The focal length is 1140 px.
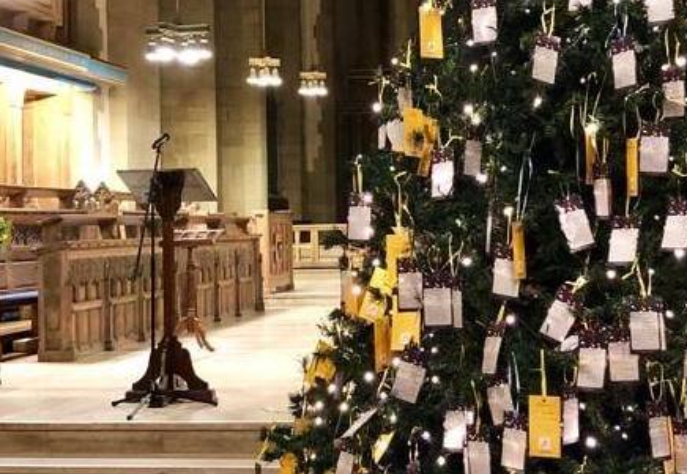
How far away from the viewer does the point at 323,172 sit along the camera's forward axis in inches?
911

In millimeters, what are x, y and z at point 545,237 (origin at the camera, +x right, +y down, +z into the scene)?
(509, 0, 2840)

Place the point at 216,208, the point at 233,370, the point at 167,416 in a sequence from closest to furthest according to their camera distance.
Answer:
the point at 167,416
the point at 233,370
the point at 216,208

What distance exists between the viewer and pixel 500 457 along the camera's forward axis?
2815 mm

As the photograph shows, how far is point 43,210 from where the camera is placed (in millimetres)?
10865

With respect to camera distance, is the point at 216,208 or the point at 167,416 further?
the point at 216,208

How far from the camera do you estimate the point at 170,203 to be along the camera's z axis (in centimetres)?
568

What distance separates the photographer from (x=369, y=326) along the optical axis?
3262 millimetres

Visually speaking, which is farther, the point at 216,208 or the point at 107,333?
the point at 216,208

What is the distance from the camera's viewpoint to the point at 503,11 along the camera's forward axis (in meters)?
2.90

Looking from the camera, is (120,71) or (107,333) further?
(120,71)

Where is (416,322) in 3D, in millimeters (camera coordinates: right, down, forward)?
(188, 217, 2909)

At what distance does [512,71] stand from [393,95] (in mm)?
437

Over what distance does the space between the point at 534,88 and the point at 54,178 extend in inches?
430

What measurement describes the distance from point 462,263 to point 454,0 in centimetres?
72

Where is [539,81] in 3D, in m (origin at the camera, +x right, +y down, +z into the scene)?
(0.48, -0.38, 2.75)

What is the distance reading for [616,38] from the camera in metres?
2.72

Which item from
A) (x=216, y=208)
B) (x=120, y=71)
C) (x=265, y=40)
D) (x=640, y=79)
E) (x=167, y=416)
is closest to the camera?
(x=640, y=79)

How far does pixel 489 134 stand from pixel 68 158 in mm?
11085

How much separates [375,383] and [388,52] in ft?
71.9

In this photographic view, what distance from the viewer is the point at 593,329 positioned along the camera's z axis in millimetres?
2649

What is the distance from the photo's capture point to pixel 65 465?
484 centimetres

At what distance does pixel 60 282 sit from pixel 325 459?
471cm
